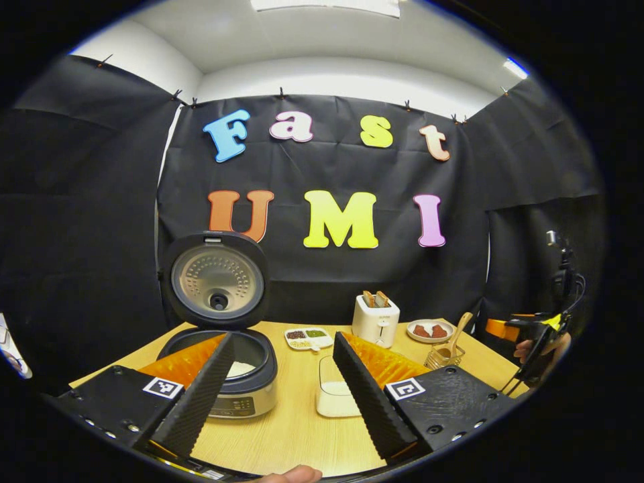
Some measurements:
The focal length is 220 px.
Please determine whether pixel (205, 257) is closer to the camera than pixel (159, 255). Yes
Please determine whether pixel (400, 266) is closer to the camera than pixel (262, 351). No
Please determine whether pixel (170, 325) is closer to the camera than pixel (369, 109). Yes
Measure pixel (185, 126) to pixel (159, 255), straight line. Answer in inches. Approximately 31 inches
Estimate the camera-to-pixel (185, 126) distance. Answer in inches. Approximately 32 inches
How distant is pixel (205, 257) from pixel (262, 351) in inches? Approximately 9 inches
